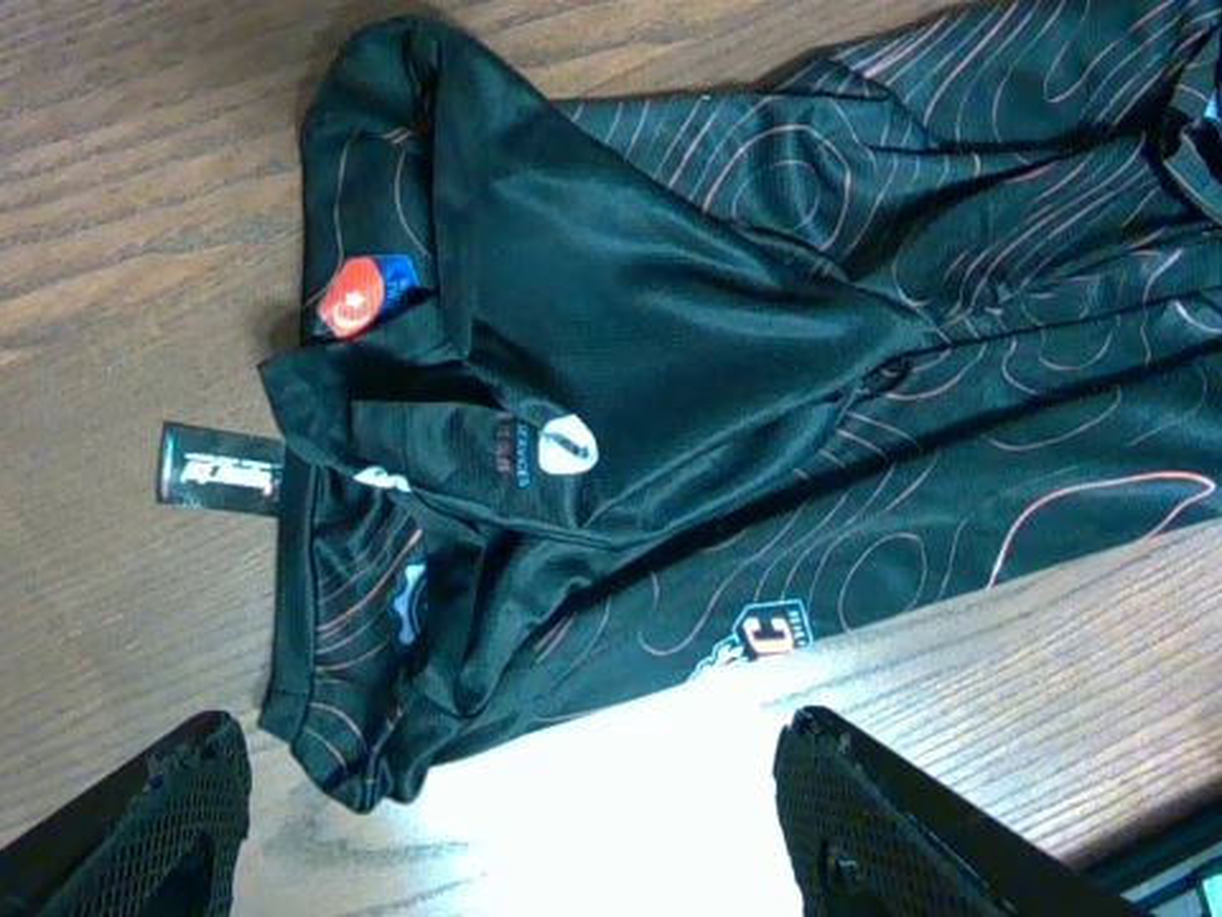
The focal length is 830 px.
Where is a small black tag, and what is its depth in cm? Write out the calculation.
Position in the image: (217, 467)
Edges: (158, 462), (282, 476)
Apparent span = √((282 − 158)² + (476 − 462)²) = 125 px
Actual span ≈ 4.7 cm
Depth = focal length × actual span / apparent span = 830 × 4.7 / 125 = 31.2 cm
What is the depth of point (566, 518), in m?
0.308
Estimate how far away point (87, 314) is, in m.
0.305
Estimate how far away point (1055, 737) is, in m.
0.356
